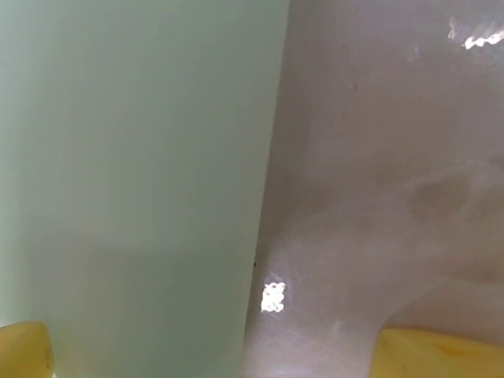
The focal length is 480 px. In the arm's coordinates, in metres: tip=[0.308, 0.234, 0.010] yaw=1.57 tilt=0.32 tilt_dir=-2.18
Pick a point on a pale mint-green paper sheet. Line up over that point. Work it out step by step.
Pale mint-green paper sheet: pixel (82, 18)
Where the gripper would land: (221, 338)
Gap right in the picture: about -0.024 m
Gap up in the picture: about 0.061 m
Picture right, in the arm's axes = (cos(yaw), sin(yaw)) = (cos(1.57), sin(1.57)) = (0.001, 1.000)
Picture up, in the arm's axes = (-sin(yaw), cos(yaw)) = (-1.000, 0.001)
Move = gap right * picture right + gap up * picture up = -0.024 * (0.001, 1.000) + 0.061 * (-1.000, 0.001) = (-0.061, -0.024) m
New position = tip + move = (0.308, 0.234) + (-0.061, -0.024) = (0.247, 0.210) m
Distance to move = sqrt((-0.061)^2 + (-0.024)^2) = 0.066 m
Already lined up (within 0.02 m)? 0.066 >= 0.02, so no
